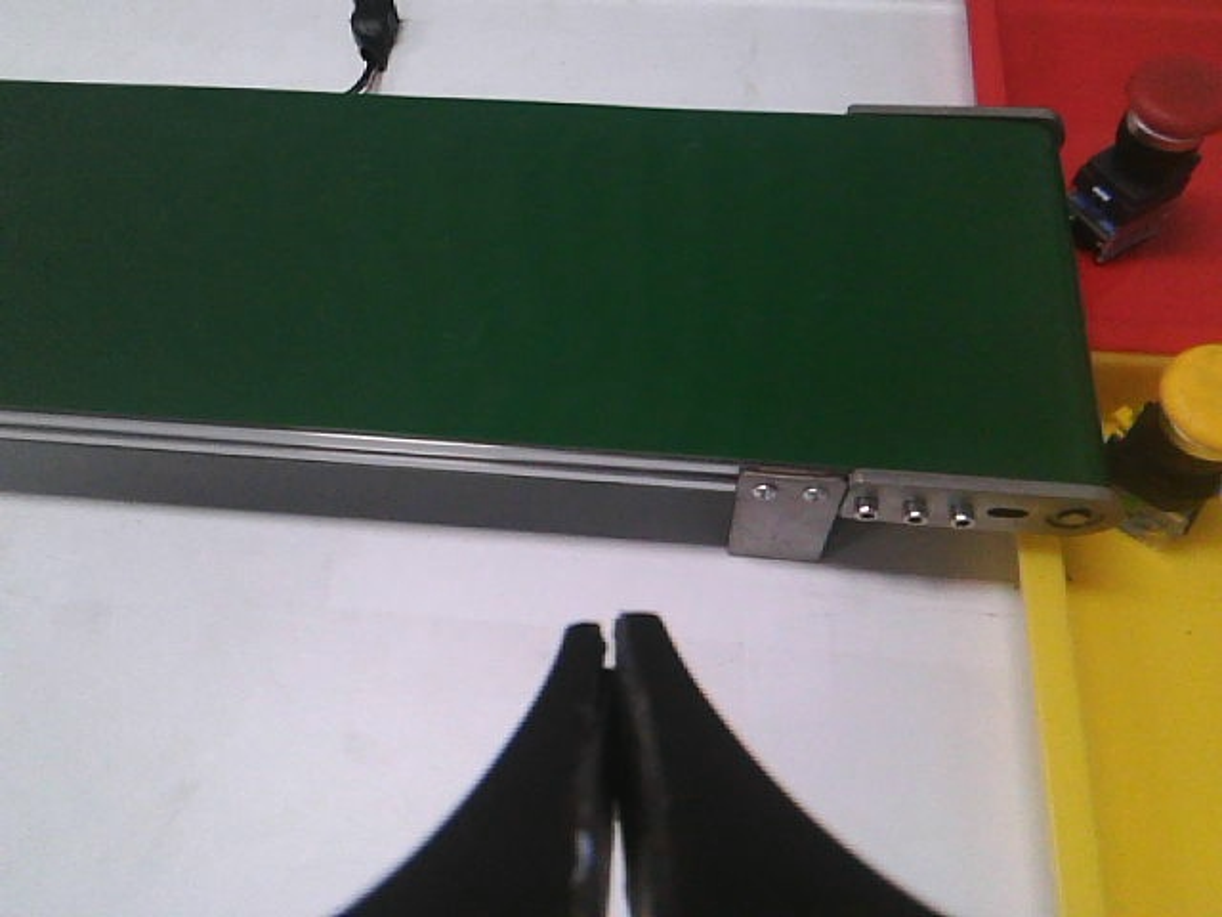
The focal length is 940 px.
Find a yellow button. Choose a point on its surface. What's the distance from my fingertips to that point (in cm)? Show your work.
Where the fingertips would meet: pixel (629, 694), depth ≈ 11.7 cm
Yellow button: pixel (1190, 390), depth ≈ 28.8 cm
Forward = object depth − fingertip depth = 28.8 − 11.7 = 17.1 cm
Right of the fingertips ≈ 17.4 cm
Down from the fingertips ≈ -4.6 cm
Total distance = √(forward² + right² + down²) = √(17.1² + 17.4² + (-4.6)²) = 24.8 cm
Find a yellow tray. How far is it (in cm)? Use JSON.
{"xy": [1121, 612], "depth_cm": 33.1}
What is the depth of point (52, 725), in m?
0.333
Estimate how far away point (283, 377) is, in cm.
31.2
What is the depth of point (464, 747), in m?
0.322
